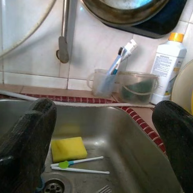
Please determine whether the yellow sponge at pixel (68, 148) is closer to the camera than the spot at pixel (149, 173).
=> no
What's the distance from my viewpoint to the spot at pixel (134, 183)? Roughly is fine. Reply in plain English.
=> The camera is 39 cm from the spot at pixel (134, 183).
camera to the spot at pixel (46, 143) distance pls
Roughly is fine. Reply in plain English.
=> 9 cm.
